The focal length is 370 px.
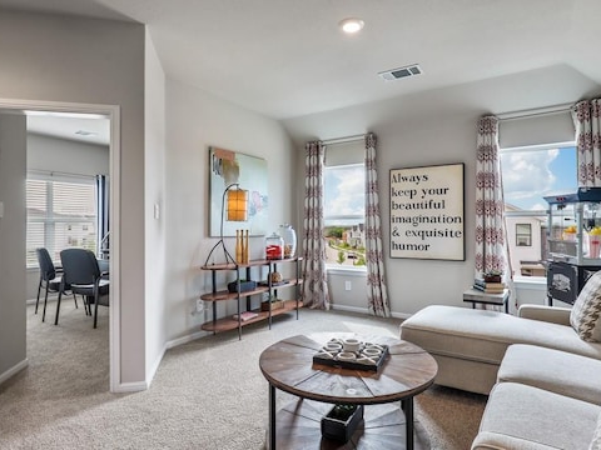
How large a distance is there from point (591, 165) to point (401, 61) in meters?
2.03

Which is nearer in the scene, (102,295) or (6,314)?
(6,314)

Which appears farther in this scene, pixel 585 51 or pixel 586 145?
pixel 586 145

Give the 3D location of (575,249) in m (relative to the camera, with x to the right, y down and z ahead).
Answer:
(2.21, 0.20, 2.99)

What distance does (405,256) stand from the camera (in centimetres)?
460

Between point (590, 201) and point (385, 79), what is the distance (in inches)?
81.0

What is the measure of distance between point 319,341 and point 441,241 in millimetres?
2655

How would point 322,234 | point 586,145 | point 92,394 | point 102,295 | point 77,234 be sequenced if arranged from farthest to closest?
point 77,234 → point 322,234 → point 102,295 → point 586,145 → point 92,394

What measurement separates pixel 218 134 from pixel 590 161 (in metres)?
3.72

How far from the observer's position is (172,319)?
3.64m

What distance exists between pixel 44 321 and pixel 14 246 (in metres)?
2.08

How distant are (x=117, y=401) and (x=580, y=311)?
305 centimetres

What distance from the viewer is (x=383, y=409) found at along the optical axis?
2.29 metres

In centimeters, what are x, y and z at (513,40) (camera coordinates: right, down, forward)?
(165, -143, 287)

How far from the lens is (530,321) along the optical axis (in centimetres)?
262

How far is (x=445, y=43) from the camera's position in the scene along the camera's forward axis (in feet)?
9.63

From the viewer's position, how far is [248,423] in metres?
2.22

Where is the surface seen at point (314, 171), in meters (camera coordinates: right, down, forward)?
(0.20, -0.74, 5.21)

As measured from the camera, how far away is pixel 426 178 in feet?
14.6

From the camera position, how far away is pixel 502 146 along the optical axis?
4063 millimetres

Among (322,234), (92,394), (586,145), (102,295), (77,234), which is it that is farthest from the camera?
(77,234)

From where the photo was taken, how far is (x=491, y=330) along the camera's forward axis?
8.05ft

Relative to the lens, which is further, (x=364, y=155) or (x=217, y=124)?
(x=364, y=155)
